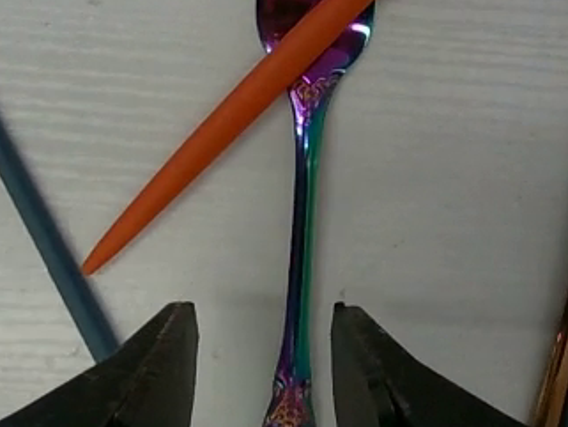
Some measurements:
[request] How far from the camera would you say the rainbow fork at (301, 208) is? Roughly is fine. Write numbers in words.
[reply] one hundred sixty-six millimetres
[request] From the camera, how far is the spot at (92, 218)? Roughly is fine. Write numbers in words.
[reply] one hundred sixty-nine millimetres
[request] depth of the spot at (211, 176)
Roughly is fine. Write numbers in words.
[reply] one hundred sixty-six millimetres
[request] Give me the depth of the blue stick at (4, 155). Roughly is fine. Write numbers in words.
[reply] one hundred sixty-three millimetres
